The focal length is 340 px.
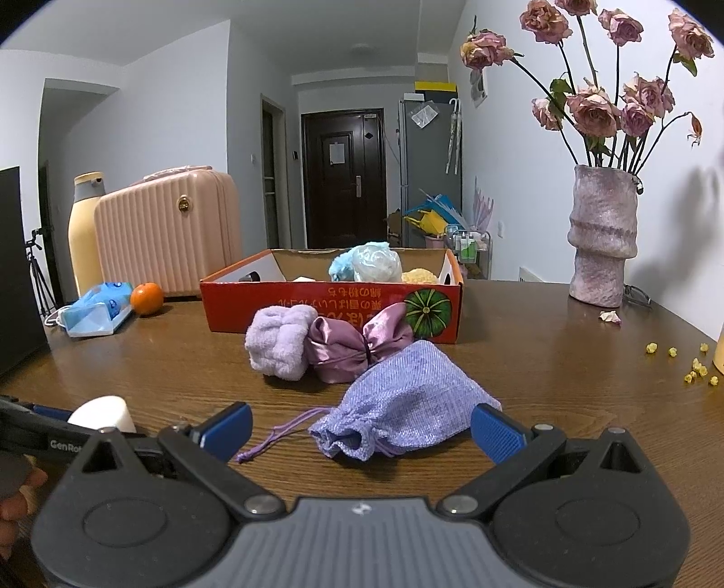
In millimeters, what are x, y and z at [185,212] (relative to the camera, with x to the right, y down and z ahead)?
(-303, -195, 497)

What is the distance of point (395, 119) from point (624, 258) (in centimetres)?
450.5

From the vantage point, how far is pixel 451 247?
2042mm

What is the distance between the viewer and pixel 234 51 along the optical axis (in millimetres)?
2079

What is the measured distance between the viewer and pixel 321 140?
13.853 ft

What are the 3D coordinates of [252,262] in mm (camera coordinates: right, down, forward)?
(-183, -106, 532)

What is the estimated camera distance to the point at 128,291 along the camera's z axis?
49.6cm

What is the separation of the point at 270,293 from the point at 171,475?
32.4 cm

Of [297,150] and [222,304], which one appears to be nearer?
[222,304]

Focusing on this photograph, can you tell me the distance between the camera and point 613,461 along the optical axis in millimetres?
69

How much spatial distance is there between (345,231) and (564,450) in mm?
4876

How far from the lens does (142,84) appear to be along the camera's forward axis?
6.820ft

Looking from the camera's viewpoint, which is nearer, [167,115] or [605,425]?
[605,425]

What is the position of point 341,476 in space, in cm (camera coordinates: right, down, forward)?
(-1.4, 9.6, 20.3)

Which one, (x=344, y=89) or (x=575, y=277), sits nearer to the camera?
(x=575, y=277)

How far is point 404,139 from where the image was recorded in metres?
2.646

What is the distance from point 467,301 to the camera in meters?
0.508

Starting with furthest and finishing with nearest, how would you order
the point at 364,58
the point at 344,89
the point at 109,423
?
the point at 344,89, the point at 364,58, the point at 109,423

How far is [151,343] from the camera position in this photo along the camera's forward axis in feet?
1.297

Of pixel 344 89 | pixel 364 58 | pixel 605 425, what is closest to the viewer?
pixel 605 425

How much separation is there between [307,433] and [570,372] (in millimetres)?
265

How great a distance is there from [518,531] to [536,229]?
1.453 metres

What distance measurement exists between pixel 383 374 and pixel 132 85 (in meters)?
3.808
